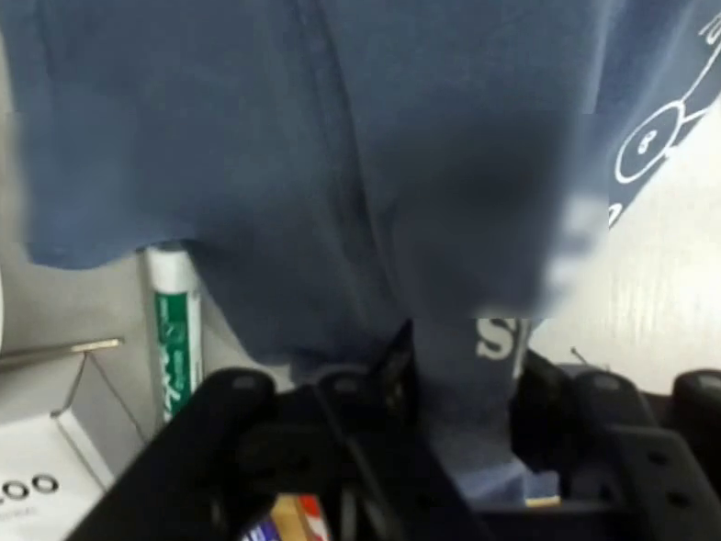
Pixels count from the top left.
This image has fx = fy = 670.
<question>The surface at <669, 370>: less than 20 centimetres from camera?</question>
<answer>No</answer>
<question>Depth of the surface at <525, 463> from the viewer?</question>
<answer>13.2 centimetres</answer>
<question>What's farther from the viewpoint: the surface at <536, 539> or the surface at <442, 392>?</question>
<answer>The surface at <442, 392></answer>
